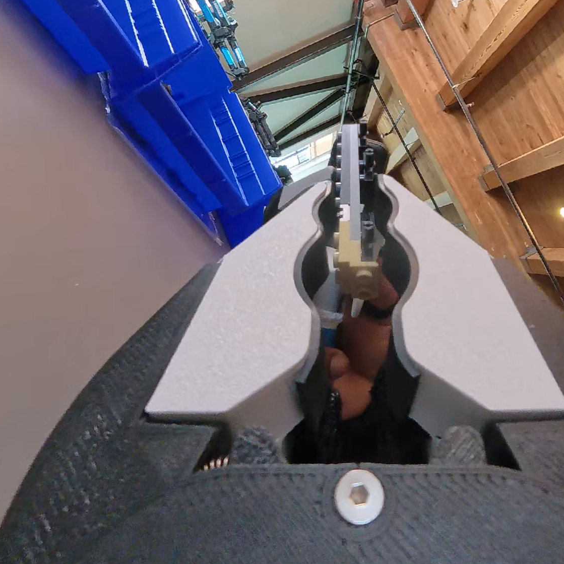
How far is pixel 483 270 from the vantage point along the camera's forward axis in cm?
8.5

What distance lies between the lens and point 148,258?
1.078ft

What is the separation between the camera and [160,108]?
1.326ft

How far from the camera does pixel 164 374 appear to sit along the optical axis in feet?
0.255

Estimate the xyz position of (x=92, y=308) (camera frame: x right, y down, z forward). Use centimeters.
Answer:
(-9.2, 0.9, 23.4)

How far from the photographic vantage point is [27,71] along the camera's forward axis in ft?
0.932

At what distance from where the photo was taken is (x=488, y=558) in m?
0.047

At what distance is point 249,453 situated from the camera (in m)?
0.064

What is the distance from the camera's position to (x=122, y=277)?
27.7 cm

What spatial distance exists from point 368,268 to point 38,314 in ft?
0.487

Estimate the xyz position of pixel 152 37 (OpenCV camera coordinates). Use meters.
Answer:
(-0.122, -0.244, 0.396)

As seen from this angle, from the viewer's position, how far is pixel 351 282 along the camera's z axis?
122mm

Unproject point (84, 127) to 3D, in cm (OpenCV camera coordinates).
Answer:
(-14.5, -12.2, 32.8)
